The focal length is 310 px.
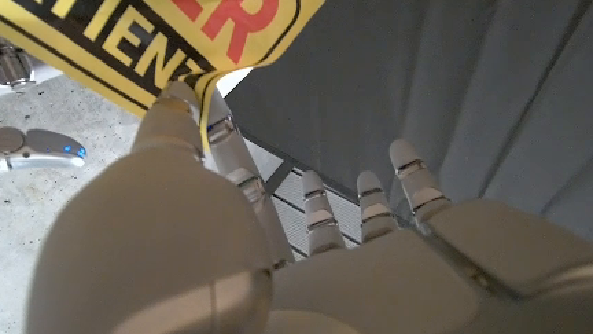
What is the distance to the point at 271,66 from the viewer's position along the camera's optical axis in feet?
2.42

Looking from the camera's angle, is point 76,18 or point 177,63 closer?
point 76,18

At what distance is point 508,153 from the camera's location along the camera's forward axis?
1.683ft

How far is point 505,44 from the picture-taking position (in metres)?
0.43

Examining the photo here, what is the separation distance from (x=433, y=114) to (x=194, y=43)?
1.679 feet

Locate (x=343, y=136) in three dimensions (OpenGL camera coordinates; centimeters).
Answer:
(10.9, 6.4, -72.7)

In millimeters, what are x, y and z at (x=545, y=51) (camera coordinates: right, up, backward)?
(315, 134, -409)

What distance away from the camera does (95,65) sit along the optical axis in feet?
0.38

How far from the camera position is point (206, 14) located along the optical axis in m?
0.12

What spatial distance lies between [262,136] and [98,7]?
0.85m

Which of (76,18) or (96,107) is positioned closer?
(76,18)

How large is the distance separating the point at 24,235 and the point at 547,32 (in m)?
1.02

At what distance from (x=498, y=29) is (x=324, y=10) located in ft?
0.90

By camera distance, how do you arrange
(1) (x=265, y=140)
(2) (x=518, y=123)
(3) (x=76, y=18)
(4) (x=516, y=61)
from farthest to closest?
(1) (x=265, y=140) → (2) (x=518, y=123) → (4) (x=516, y=61) → (3) (x=76, y=18)

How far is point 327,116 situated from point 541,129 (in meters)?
0.39

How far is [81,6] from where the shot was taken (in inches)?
4.08

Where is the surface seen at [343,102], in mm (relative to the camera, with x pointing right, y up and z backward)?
(100, 126, -666)

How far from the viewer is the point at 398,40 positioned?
51.4cm

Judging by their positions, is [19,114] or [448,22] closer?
[448,22]

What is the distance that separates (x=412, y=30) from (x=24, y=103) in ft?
2.53

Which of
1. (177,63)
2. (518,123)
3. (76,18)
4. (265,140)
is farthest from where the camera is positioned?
(265,140)

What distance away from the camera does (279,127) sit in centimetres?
86.3

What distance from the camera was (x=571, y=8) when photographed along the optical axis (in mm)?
372
